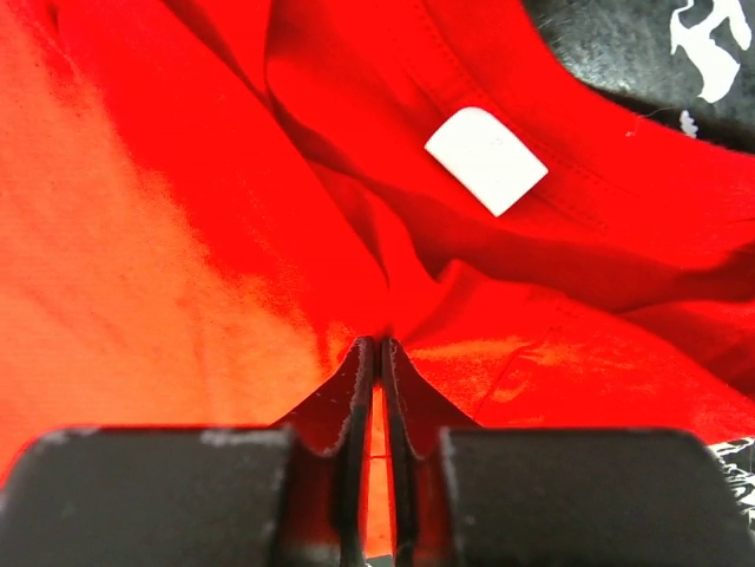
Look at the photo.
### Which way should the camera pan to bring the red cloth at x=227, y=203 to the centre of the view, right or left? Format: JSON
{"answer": "left"}

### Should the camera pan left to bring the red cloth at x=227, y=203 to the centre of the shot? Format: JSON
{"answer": "yes"}

